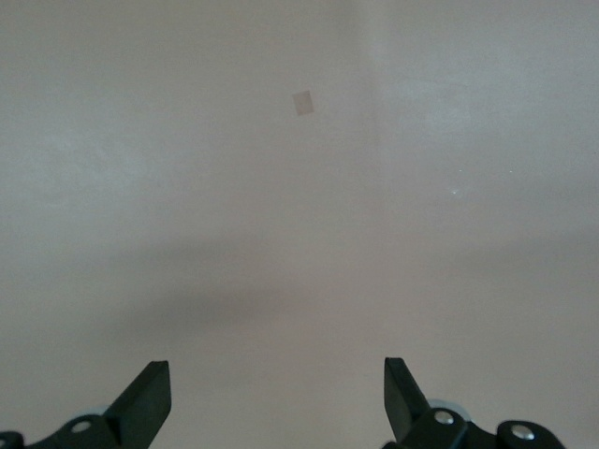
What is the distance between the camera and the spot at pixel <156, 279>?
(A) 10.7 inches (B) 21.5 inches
B
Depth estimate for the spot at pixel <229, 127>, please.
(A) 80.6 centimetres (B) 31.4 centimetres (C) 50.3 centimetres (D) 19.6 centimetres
C
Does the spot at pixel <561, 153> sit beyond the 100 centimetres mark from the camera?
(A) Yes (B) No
B
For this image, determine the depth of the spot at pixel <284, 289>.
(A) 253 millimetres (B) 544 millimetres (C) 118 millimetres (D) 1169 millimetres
B
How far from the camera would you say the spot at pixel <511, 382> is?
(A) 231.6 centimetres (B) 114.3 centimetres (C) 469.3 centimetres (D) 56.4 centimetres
D
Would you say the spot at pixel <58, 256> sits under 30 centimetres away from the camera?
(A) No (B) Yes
A
